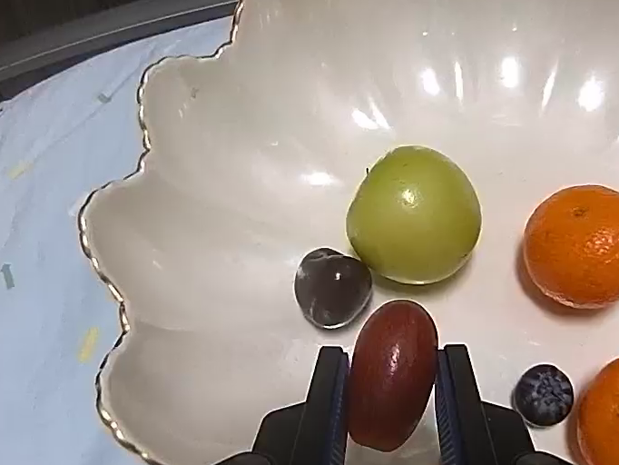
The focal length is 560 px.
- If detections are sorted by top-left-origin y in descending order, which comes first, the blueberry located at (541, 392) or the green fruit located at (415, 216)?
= the blueberry
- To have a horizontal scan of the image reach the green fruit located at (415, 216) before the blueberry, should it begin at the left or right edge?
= left
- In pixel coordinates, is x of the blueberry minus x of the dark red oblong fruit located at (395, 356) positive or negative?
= positive
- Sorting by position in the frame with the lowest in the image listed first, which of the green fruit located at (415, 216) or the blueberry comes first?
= the blueberry
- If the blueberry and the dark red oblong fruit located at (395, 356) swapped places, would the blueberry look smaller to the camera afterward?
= no
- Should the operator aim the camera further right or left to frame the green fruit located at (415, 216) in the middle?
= right
